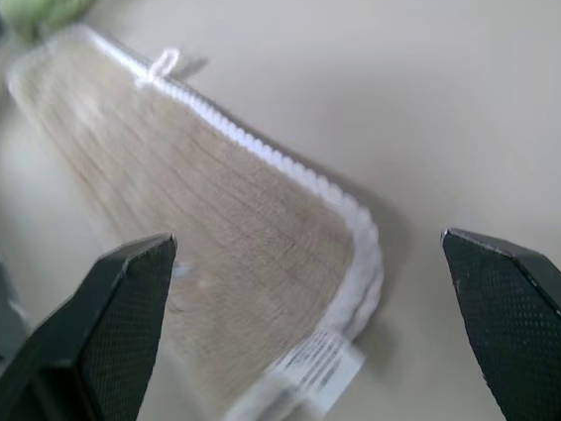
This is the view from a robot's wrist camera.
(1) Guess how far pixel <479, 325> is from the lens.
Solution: Roughly 0.085 meters
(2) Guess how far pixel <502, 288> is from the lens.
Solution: Roughly 0.076 meters
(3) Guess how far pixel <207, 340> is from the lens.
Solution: Roughly 0.181 meters
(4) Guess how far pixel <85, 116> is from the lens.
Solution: Roughly 0.335 meters
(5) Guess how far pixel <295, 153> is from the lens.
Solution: Roughly 0.211 meters
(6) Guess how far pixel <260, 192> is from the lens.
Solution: Roughly 0.205 meters
